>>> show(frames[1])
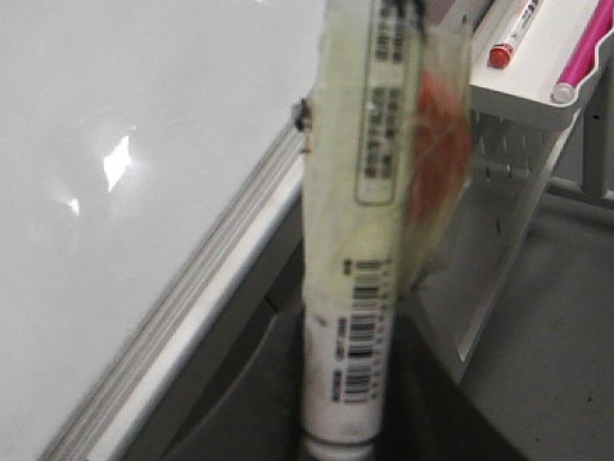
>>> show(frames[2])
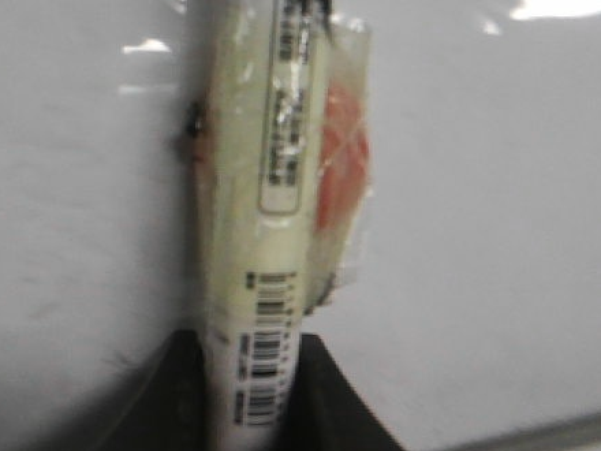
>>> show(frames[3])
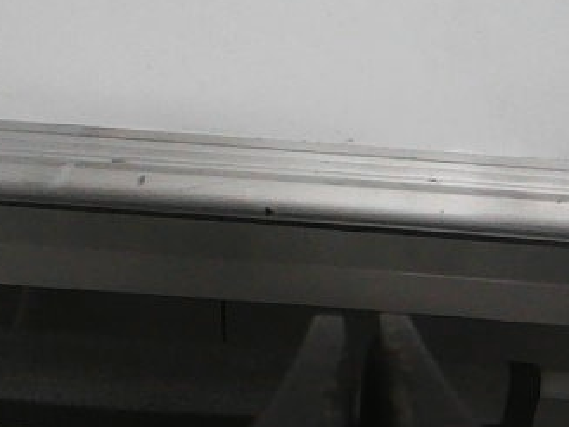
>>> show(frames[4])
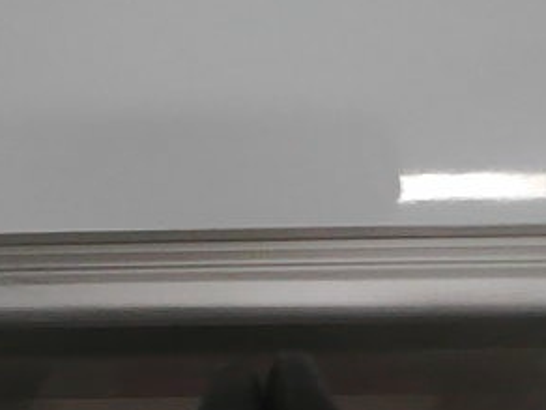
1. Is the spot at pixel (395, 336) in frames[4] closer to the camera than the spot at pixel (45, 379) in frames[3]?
yes
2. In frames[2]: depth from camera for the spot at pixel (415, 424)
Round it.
approx. 15 centimetres
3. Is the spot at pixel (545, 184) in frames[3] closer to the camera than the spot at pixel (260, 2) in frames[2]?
no
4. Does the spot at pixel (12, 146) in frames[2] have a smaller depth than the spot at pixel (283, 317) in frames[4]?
yes
